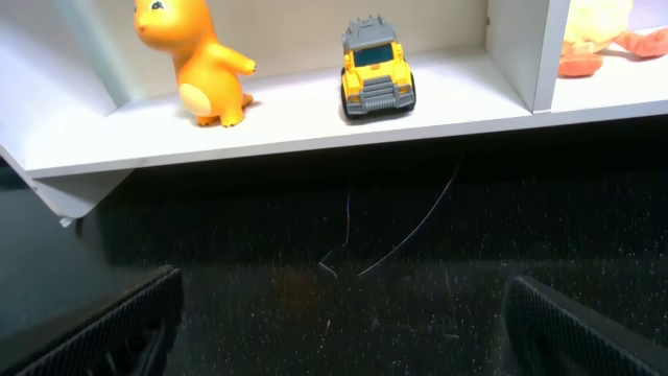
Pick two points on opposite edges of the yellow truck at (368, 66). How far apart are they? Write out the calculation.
True size ≈ 5.3 cm
Edges: (342, 70), (406, 61)
Size in pixels = sqrt((406 - 342)^2 + (70 - 61)^2) = 65 px
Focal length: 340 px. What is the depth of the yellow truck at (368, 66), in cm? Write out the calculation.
Distance from the camera = focal length * true size / size in pixels = 340 * 5.3 / 65 = 27.7 cm
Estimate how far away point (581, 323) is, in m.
0.070
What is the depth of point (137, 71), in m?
0.512
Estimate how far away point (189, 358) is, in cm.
25.2
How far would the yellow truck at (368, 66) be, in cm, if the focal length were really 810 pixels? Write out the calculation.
Distance from the camera = focal length * true size / size in pixels = 810 * 5.3 / 65 = 66.0 cm
